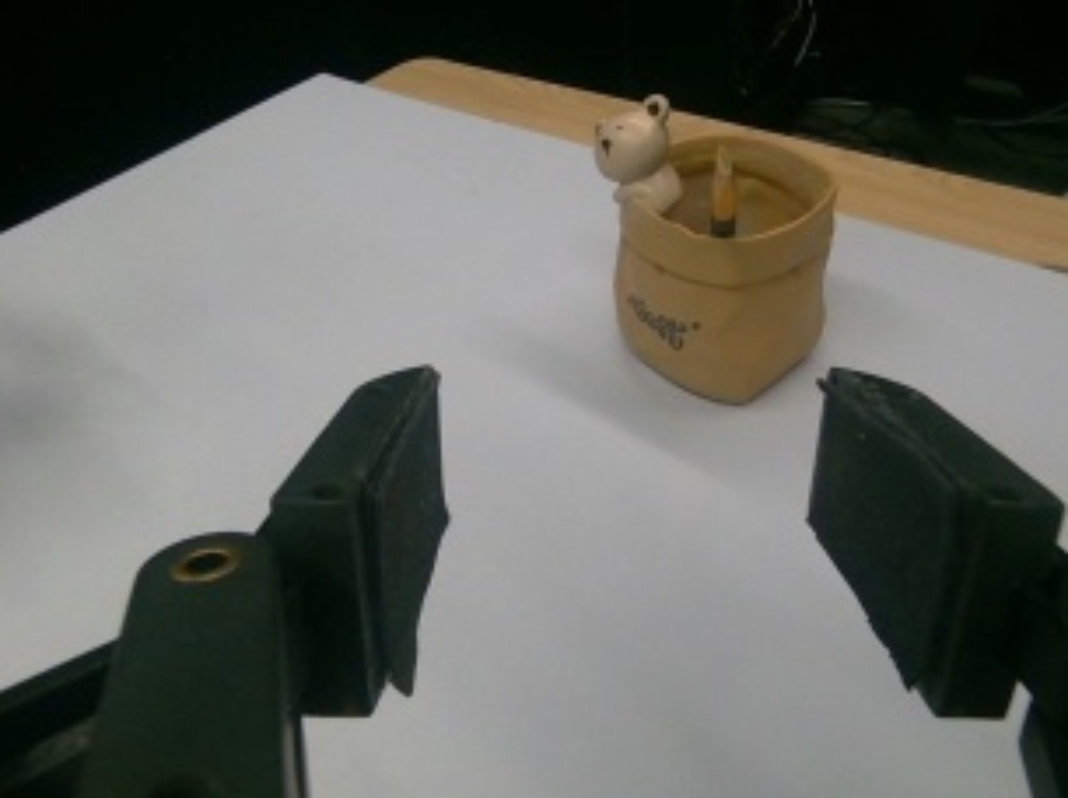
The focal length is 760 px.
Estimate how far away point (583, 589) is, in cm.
25.2
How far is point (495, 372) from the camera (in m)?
0.334
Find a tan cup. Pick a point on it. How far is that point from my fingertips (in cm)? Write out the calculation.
Where the fingertips would meet: pixel (629, 453), depth: about 11.2 cm
Tan cup: pixel (716, 295), depth: about 26.2 cm
Forward = object depth - fingertip depth = 26.2 - 11.2 = 15.0 cm
Right of the fingertips: about 4.2 cm
Down from the fingertips: about -4.5 cm
Distance = sqrt(forward^2 + right^2 + down^2) = sqrt(15.0^2 + 4.2^2 + (-4.5)^2) = 16.2 cm
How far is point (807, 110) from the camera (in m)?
1.871
